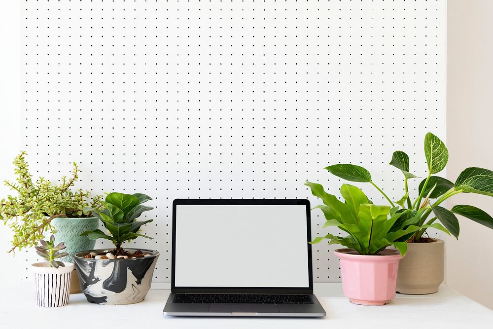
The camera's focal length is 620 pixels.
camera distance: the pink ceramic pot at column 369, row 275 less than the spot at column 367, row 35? yes
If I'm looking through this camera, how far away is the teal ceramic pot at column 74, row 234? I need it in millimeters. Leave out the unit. 1339
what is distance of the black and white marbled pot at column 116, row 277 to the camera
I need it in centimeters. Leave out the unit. 123.6
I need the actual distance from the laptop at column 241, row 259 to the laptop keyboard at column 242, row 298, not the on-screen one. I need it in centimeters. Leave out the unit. 9.3
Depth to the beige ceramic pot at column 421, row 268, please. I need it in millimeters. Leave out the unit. 1323
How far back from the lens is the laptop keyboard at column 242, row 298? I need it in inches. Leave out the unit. 49.9
